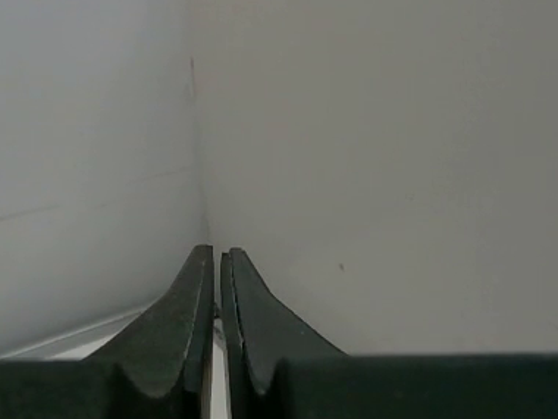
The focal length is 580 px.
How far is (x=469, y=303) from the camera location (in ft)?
1.43

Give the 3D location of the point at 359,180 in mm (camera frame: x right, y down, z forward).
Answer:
(67, -26, 499)

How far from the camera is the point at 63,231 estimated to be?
2.227 ft

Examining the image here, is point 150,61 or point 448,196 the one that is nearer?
point 448,196

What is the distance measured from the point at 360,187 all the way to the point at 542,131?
0.17 m

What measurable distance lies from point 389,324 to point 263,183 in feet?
0.67

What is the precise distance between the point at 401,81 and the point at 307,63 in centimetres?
11.3

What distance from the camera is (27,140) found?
0.62 meters

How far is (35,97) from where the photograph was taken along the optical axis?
605 mm

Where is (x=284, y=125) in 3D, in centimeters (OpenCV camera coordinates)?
(0.4, -8.3, 56.8)

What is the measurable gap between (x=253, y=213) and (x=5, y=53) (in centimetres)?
32.0

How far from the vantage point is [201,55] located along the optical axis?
2.193 feet

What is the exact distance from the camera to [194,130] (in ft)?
2.40

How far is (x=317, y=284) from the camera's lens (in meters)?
0.60

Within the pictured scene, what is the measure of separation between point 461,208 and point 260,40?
0.868 feet

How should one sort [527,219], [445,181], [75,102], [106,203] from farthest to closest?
1. [106,203]
2. [75,102]
3. [445,181]
4. [527,219]

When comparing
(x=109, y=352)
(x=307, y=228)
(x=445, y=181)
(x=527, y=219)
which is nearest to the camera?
(x=109, y=352)

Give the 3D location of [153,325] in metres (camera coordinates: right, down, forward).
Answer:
(-0.020, 0.019, 0.093)

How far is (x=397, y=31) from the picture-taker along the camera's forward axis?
419 millimetres

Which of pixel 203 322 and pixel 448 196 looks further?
pixel 448 196

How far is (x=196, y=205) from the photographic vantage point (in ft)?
2.53

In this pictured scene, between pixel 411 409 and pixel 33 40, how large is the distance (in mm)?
639

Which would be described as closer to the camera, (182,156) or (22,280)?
(22,280)
